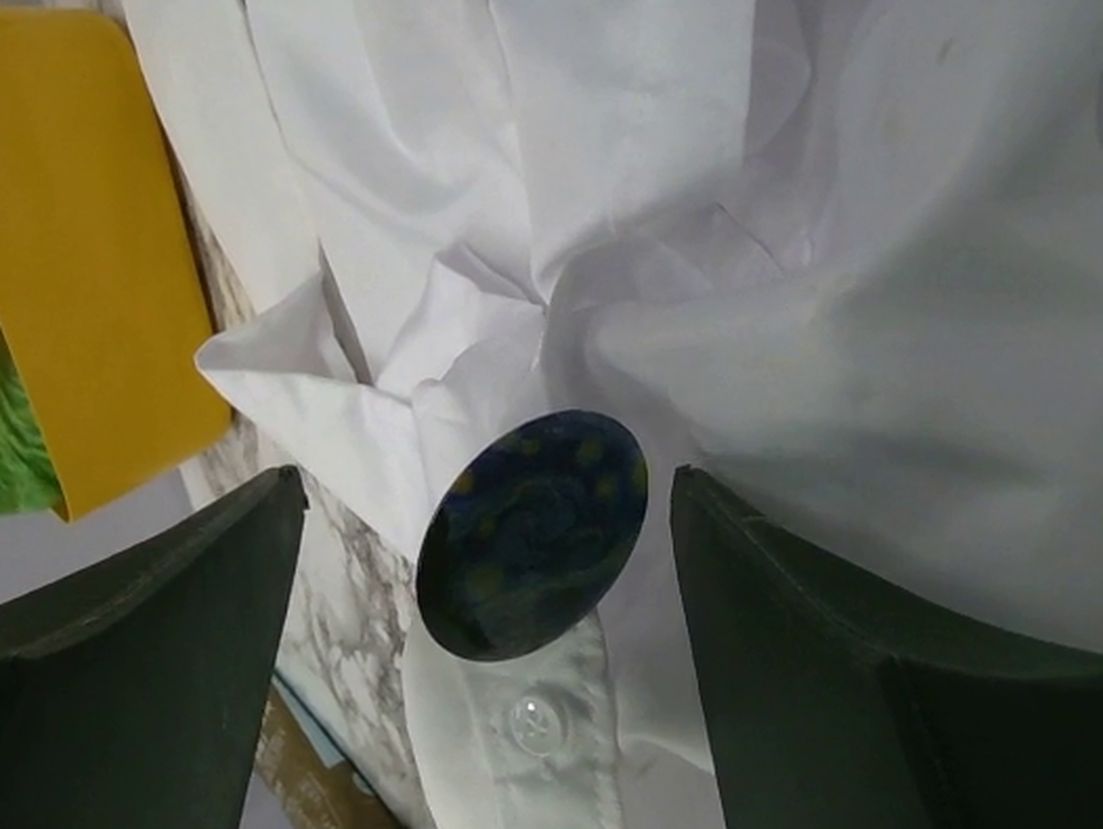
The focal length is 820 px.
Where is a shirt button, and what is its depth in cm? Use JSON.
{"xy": [539, 729], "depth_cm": 14.8}
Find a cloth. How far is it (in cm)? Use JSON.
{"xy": [772, 168], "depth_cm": 17.9}
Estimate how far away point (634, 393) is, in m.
0.143
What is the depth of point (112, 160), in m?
0.455
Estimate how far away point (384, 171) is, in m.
0.304
